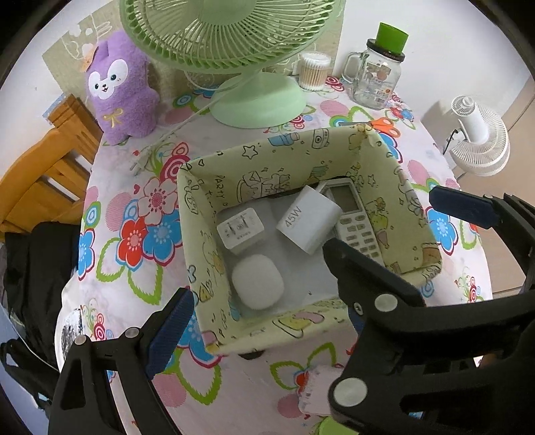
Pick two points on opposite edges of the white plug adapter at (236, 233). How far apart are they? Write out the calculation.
Actual span ~ 3.9 cm
Opposite edges: (222, 242), (260, 220)
Apparent span = sqrt((260 - 222)**2 + (242 - 220)**2) = 44 px
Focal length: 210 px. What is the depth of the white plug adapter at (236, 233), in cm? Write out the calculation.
Depth = focal length * actual span / apparent span = 210 * 3.9 / 44 = 18.6 cm
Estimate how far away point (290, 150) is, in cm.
17.2
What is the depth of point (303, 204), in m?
0.20
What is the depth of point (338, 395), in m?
0.03
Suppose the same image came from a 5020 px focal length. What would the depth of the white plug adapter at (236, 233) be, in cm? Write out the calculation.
Depth = focal length * actual span / apparent span = 5020 * 3.9 / 44 = 445.0 cm
